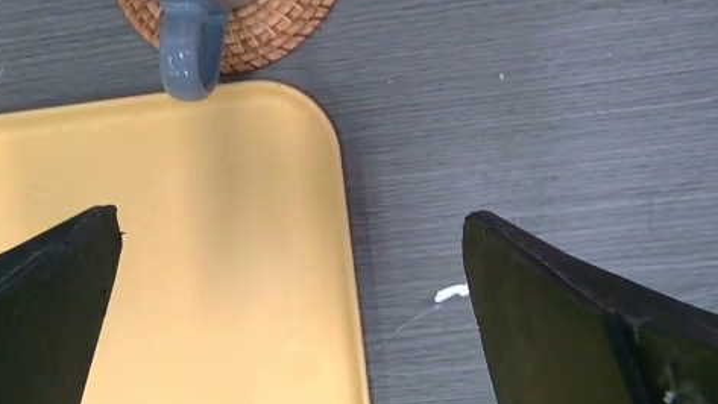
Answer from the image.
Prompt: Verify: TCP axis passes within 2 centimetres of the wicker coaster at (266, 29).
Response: No

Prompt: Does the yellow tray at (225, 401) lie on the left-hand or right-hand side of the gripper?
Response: Left

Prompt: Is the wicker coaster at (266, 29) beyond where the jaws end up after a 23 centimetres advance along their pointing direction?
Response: No

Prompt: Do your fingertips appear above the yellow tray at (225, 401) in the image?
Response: Yes

